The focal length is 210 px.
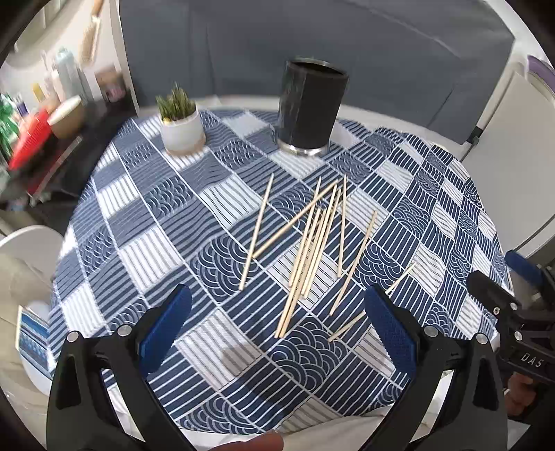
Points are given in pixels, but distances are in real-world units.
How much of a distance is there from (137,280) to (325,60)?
580 millimetres

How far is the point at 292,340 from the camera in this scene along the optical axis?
216 mm

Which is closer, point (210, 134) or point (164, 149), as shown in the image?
point (164, 149)

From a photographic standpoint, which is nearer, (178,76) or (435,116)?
(178,76)

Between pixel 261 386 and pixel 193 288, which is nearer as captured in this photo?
pixel 261 386

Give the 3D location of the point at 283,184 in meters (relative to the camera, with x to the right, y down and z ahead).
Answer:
(0.011, -0.067, 0.336)

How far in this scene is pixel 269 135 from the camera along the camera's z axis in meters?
0.400

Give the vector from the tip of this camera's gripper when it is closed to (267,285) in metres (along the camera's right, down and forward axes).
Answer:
(-0.010, 0.036, 0.118)

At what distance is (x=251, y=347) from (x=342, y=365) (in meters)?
0.109

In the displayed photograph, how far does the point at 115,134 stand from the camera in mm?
375

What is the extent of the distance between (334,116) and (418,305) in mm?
336

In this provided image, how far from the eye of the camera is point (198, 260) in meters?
0.253

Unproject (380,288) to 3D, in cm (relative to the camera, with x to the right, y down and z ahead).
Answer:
(5.4, 3.2, 10.0)

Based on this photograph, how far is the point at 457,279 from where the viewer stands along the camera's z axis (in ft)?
0.907

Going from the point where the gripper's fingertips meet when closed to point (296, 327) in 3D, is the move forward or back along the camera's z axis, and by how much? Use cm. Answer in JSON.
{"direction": "forward", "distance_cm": 9.4}

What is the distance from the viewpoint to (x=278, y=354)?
0.679ft

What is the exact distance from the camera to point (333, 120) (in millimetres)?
334

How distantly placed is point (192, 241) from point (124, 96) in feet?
1.550

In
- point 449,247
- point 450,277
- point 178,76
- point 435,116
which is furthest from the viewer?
point 435,116

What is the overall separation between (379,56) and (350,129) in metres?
0.230

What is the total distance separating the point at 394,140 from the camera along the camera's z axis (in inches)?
17.75

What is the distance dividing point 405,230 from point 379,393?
0.259 metres

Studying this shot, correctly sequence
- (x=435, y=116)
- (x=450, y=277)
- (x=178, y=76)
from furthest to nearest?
(x=435, y=116)
(x=178, y=76)
(x=450, y=277)

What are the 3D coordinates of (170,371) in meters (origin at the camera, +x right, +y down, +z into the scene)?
(-0.119, 0.163, 0.177)

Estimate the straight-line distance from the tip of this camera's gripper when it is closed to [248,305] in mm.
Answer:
121

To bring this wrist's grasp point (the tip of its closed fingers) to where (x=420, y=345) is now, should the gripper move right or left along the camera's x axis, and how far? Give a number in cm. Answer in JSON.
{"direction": "right", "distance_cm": 5.6}

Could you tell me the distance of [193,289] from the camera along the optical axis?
0.233 m
